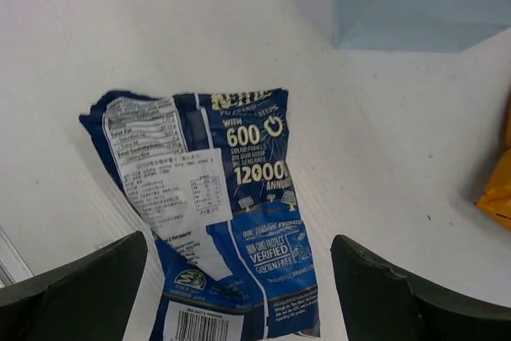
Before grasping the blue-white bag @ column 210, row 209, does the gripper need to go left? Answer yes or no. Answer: Yes
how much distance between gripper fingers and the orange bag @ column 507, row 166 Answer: 22.9 cm
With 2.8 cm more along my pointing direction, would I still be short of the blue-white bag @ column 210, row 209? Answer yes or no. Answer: Yes
